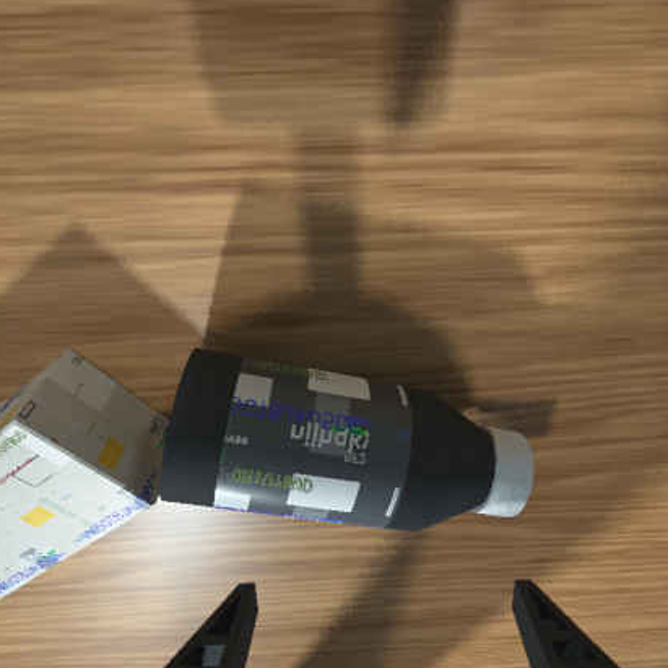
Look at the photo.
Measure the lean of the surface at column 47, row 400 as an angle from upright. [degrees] 0 deg
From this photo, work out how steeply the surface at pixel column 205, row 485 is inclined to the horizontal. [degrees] 3 deg
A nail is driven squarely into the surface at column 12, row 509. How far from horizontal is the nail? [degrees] 90 deg
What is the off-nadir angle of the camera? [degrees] 33 deg
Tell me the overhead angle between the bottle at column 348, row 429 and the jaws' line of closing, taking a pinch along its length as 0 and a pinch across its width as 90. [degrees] 16 deg
